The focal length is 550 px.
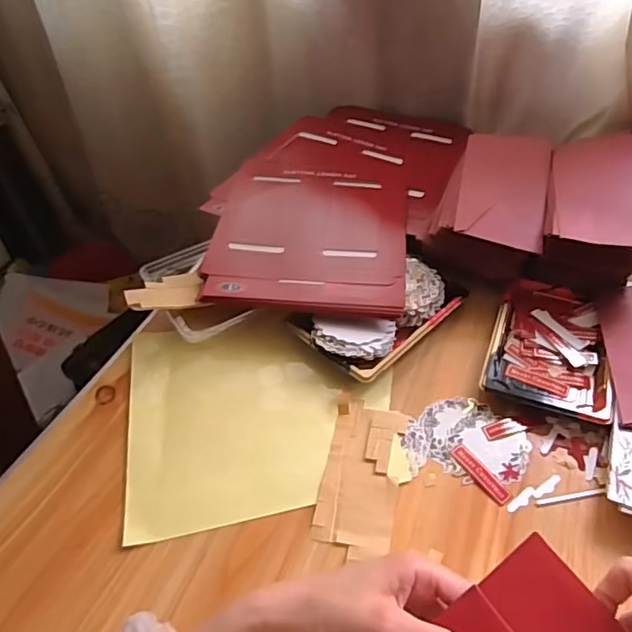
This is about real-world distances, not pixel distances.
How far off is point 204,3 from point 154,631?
777 millimetres

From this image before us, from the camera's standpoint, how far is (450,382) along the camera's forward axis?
0.51 meters

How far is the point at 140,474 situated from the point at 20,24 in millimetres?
895

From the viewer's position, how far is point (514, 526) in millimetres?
411

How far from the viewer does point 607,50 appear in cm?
61.3

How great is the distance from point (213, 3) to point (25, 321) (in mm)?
737

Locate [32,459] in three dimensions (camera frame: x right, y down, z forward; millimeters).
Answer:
(-232, 119, 484)

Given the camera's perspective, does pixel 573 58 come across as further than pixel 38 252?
No

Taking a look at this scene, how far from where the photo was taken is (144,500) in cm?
45.0

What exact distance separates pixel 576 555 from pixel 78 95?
1.03 meters

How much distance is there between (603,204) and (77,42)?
85.3cm

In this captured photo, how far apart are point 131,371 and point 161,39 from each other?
1.684 ft

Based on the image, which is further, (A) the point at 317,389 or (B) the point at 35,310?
(B) the point at 35,310

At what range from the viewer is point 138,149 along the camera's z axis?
3.685ft

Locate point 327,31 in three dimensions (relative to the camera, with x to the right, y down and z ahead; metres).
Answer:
(0.019, -0.399, 0.774)

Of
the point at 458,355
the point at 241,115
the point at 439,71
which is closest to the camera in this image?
the point at 458,355

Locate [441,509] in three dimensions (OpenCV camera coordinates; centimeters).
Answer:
(9.9, 15.1, 42.4)

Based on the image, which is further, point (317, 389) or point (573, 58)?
point (573, 58)

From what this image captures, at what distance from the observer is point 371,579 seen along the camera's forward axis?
1.077 ft

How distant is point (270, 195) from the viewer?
65.9cm

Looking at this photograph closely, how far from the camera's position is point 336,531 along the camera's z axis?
0.42 m

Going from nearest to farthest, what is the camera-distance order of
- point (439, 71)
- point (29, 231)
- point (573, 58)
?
point (573, 58)
point (439, 71)
point (29, 231)

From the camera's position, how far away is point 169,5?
772 mm
